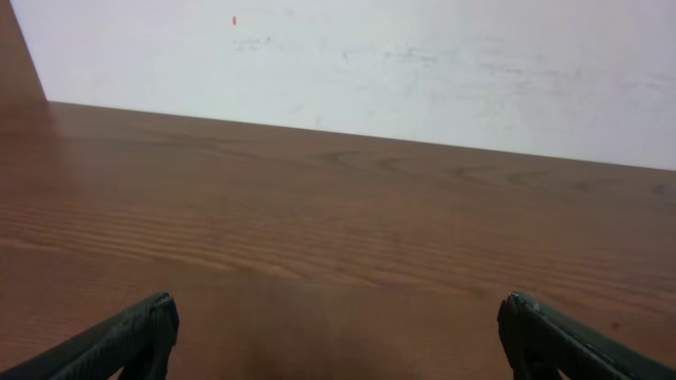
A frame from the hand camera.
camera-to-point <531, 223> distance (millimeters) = 431
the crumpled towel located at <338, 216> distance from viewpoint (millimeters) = not in the image
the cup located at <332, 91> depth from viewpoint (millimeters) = not visible
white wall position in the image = <369, 63>
